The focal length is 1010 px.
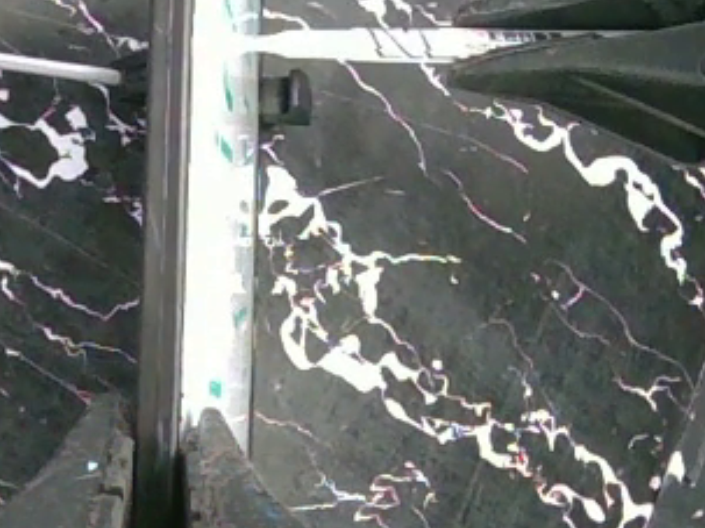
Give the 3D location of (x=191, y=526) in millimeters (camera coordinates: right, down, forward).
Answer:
(-16, 27, 100)

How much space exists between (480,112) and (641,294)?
0.122 m

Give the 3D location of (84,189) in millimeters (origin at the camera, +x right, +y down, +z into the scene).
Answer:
(-87, -24, 321)

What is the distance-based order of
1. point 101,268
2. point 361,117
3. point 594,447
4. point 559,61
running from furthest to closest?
point 594,447 → point 361,117 → point 101,268 → point 559,61

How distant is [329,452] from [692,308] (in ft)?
0.720

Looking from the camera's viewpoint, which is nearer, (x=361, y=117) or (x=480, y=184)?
(x=361, y=117)

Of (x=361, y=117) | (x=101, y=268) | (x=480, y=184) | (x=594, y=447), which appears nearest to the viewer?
(x=101, y=268)

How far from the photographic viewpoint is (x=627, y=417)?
47.6cm

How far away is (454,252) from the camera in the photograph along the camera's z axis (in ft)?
1.373

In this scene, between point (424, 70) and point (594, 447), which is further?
point (594, 447)

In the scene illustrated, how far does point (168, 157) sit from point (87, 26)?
0.727 ft

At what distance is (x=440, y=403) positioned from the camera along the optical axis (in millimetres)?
409

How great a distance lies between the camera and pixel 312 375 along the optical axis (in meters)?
0.372

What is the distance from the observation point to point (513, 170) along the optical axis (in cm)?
44.1

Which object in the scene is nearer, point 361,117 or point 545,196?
point 361,117

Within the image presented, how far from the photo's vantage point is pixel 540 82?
30.5 centimetres

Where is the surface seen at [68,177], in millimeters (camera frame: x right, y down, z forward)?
(-92, -28, 318)

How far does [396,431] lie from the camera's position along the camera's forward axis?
39.4 cm

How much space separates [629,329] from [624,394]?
0.029 m

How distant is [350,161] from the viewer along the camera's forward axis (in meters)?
0.388

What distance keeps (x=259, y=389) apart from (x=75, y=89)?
12.2 cm

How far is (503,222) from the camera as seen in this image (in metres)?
0.436

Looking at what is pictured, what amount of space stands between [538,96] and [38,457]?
0.618 feet
